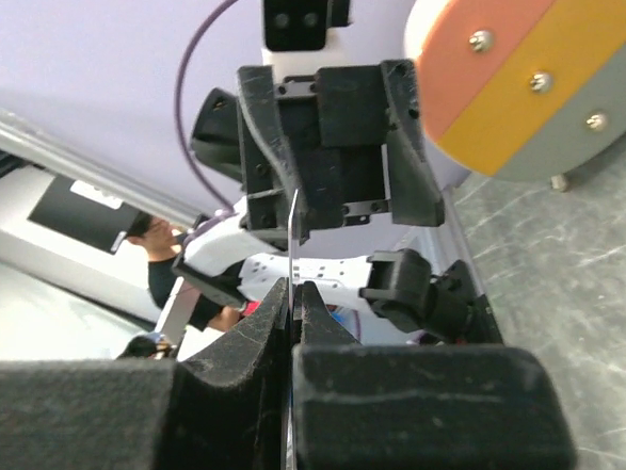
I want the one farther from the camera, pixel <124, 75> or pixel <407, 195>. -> Pixel <124, 75>.
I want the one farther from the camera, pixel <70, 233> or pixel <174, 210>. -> Pixel <70, 233>.
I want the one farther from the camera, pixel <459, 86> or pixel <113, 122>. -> Pixel <113, 122>.
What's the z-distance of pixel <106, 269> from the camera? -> Approx. 3053 millimeters.
